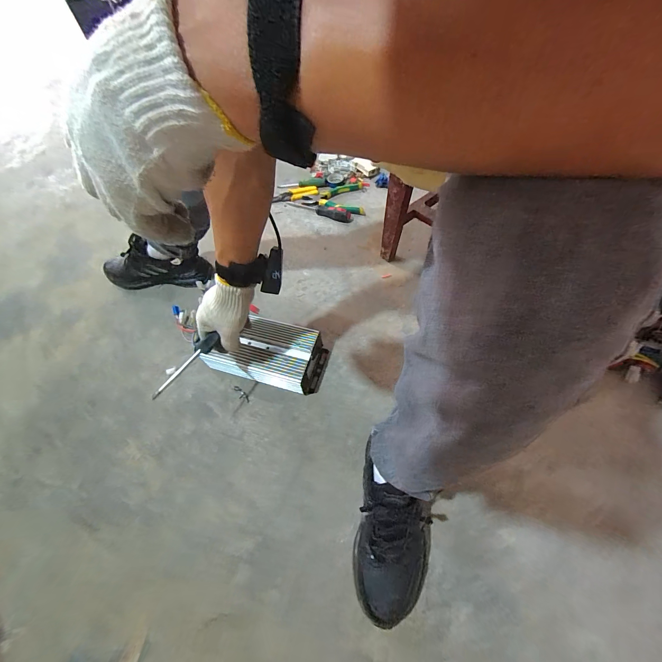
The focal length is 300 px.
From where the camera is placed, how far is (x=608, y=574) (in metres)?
0.462

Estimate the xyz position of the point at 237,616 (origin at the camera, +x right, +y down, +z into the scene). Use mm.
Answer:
(-135, 410, 436)

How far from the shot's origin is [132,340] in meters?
0.724

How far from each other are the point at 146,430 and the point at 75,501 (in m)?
0.153

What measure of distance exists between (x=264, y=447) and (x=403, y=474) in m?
0.340

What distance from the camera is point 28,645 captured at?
0.434 meters

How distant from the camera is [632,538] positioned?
1.561 feet

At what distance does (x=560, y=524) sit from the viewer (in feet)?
1.599

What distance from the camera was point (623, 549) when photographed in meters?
0.472

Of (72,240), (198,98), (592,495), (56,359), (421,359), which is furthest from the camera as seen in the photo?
(72,240)

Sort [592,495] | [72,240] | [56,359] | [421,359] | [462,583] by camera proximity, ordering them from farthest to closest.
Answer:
[72,240]
[56,359]
[592,495]
[462,583]
[421,359]

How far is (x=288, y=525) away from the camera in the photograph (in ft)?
1.639

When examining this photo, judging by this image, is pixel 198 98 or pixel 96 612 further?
pixel 96 612

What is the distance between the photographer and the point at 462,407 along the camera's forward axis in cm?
19.0

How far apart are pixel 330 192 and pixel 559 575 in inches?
39.57

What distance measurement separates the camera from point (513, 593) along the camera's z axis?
449 mm

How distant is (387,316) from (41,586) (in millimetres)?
768

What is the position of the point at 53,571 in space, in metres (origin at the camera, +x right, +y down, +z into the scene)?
(-0.448, 0.387, 0.489)

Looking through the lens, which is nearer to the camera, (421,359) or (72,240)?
(421,359)

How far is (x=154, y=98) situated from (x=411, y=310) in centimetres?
64.3

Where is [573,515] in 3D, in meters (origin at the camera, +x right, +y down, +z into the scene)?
(0.396, 0.301, 0.494)

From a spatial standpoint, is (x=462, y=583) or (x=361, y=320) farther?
(x=361, y=320)

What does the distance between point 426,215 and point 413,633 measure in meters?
0.767
